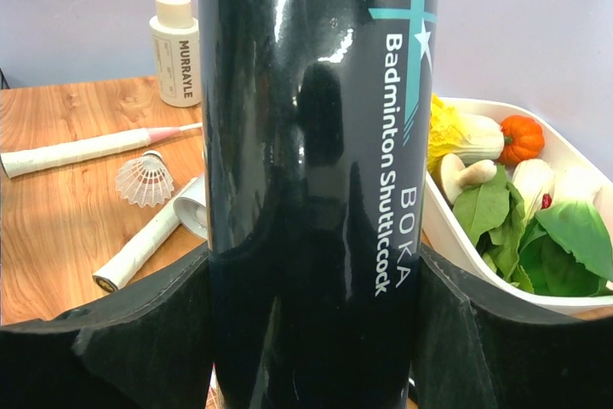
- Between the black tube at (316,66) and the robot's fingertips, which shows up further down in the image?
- The robot's fingertips
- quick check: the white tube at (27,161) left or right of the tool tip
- Left
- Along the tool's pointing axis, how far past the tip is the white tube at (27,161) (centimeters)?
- 23.0 cm
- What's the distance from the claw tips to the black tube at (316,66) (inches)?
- 3.4 in
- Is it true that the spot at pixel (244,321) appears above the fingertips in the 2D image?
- No
